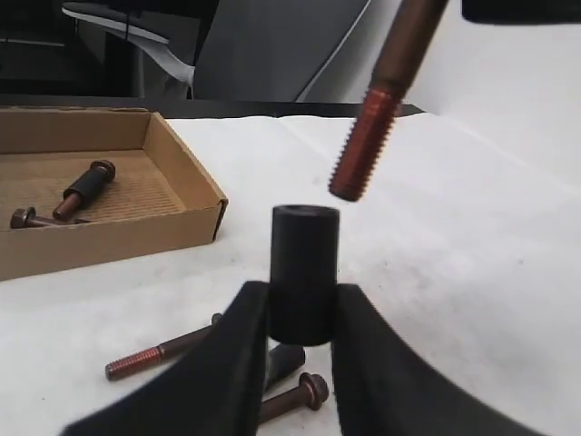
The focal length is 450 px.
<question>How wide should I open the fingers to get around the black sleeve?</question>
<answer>1.7 centimetres.</answer>
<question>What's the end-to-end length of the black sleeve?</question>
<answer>3.5 centimetres.</answer>
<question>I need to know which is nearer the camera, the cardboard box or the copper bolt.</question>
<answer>The copper bolt.</answer>
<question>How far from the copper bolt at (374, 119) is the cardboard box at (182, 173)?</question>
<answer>30.5 centimetres.</answer>
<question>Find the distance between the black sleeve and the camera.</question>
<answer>11.2 centimetres.</answer>
